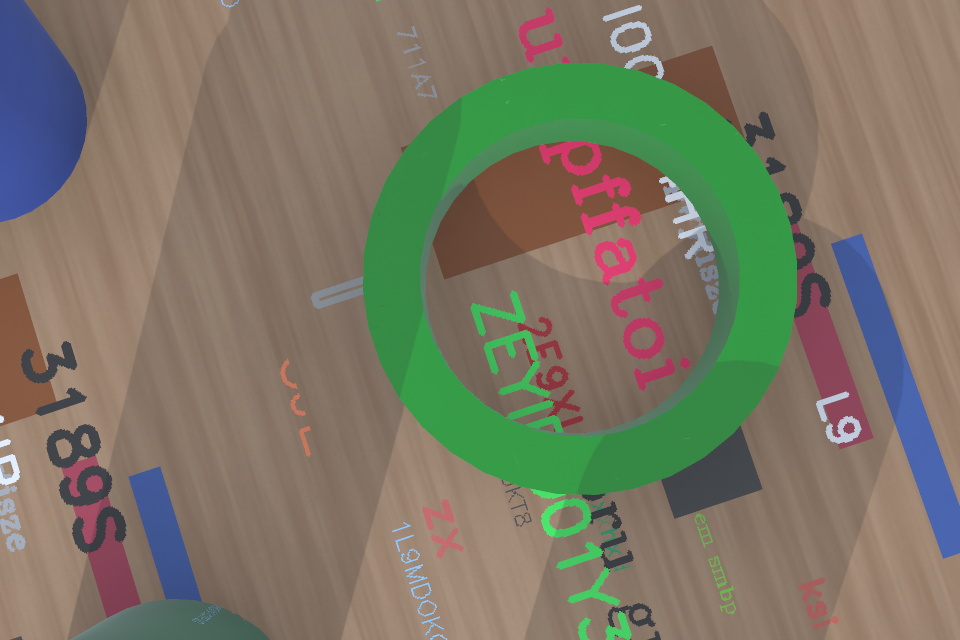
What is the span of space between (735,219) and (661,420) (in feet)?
0.167

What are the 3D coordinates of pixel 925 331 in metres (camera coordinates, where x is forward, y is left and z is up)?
(0.286, -0.115, -0.003)

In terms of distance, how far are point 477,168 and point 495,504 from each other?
8.6 centimetres

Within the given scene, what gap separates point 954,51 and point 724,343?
0.105 meters

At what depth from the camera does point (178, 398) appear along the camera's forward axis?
28.6 centimetres

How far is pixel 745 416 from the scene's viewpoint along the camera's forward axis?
0.855ft

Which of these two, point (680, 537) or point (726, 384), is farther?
point (680, 537)

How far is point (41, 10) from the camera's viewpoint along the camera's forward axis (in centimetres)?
29.3

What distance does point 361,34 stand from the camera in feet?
0.958

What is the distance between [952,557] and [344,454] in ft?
0.515

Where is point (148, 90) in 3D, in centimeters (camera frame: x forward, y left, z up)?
(29.1, 8.7, 6.0)

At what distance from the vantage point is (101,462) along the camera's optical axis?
28.5 cm

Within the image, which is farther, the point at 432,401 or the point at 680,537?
the point at 680,537

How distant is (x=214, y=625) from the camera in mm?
259

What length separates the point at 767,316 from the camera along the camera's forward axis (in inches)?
10.33

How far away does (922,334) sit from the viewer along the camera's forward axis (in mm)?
286

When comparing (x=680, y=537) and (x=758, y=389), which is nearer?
(x=758, y=389)

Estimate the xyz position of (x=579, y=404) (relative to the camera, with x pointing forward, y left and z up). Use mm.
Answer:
(285, -26, -22)

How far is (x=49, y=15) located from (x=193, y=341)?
0.095 meters

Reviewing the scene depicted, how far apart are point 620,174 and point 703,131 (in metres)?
0.030

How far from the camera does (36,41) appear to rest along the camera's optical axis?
0.804 feet
